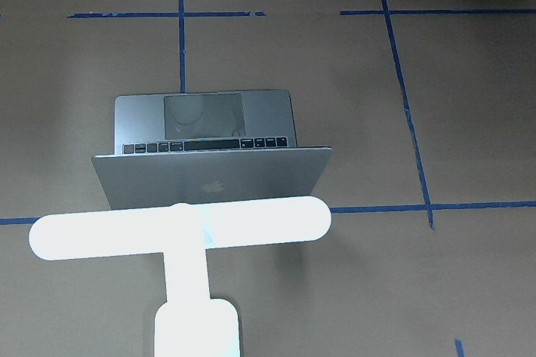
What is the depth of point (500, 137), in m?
0.917
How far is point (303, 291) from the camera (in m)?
0.792
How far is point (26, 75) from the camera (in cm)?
92.8
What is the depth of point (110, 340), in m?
0.755
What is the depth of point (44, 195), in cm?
84.1
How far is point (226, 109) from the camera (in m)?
0.908
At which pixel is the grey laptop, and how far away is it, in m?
(179, 147), 0.872 m
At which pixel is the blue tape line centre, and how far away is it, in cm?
(182, 47), 96.5 cm
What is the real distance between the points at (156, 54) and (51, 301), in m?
0.463
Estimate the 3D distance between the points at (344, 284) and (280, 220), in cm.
37.7
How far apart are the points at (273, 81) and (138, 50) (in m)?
0.256
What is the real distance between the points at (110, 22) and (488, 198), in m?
0.737
